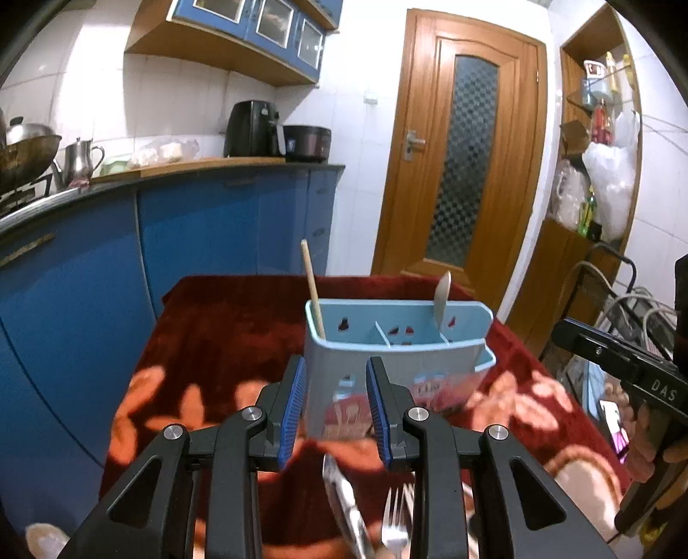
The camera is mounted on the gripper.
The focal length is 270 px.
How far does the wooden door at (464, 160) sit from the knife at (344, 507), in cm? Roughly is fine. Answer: 152 cm
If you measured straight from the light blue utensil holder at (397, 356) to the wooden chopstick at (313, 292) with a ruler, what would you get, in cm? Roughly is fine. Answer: 8 cm
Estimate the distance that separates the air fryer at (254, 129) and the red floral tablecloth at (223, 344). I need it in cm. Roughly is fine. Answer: 101 cm
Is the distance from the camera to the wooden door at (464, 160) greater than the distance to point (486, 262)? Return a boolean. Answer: False
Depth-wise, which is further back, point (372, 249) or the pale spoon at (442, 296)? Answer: Point (372, 249)
